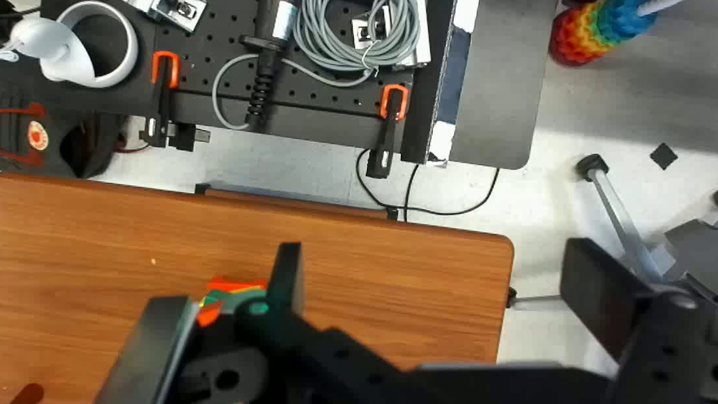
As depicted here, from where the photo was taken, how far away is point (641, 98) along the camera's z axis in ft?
4.38

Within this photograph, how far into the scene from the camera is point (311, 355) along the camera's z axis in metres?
0.09

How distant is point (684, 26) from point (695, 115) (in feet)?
0.80

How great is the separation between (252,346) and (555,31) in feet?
4.50

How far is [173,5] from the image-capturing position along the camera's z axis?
1.762ft

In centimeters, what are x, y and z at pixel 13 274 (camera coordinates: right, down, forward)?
(-38.8, 8.2, 53.7)

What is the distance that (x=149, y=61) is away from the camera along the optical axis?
0.55 meters

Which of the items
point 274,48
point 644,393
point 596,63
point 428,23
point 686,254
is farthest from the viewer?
point 596,63

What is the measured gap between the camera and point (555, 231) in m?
1.38

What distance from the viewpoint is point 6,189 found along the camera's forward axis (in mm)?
529

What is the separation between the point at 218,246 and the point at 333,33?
268 millimetres

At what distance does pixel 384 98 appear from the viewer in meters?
0.56

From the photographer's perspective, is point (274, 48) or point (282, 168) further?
point (282, 168)

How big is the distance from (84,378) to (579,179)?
1.27m

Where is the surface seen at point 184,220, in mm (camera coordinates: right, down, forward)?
(-195, 20, 534)

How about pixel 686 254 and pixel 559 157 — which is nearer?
pixel 686 254

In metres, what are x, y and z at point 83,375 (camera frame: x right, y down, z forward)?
(-0.317, 0.200, 0.549)

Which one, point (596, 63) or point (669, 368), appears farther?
point (596, 63)

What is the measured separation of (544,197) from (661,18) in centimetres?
57.5

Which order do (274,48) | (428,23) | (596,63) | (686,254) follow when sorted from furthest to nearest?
(596,63)
(686,254)
(428,23)
(274,48)

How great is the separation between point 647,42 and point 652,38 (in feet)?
0.06

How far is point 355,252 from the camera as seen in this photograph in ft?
1.78

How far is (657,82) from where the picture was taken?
133.3cm
